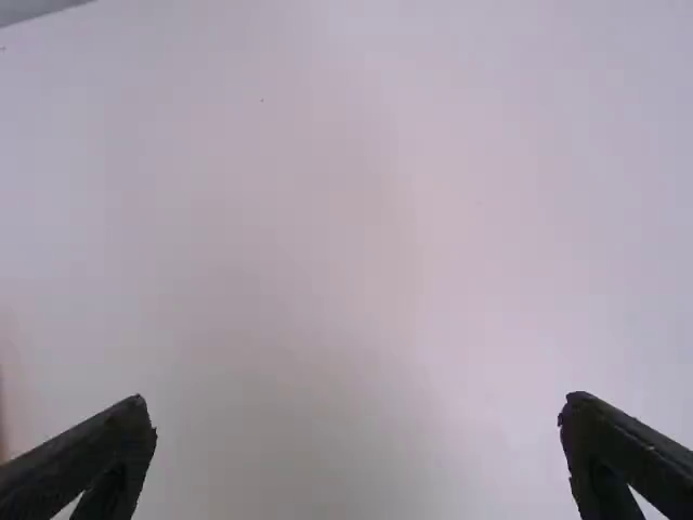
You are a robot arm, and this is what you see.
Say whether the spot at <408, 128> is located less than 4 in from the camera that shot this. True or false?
false
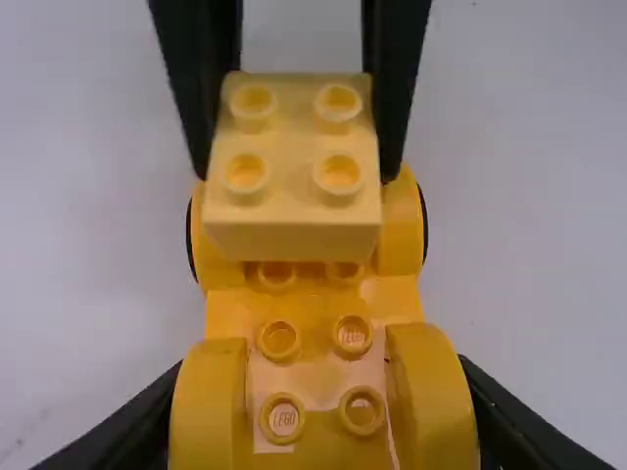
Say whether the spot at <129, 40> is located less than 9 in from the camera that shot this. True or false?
true
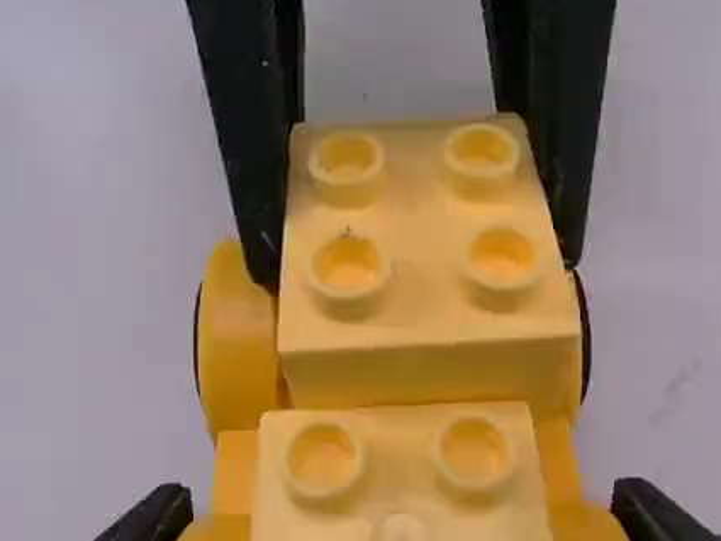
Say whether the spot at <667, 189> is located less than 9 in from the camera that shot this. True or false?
true
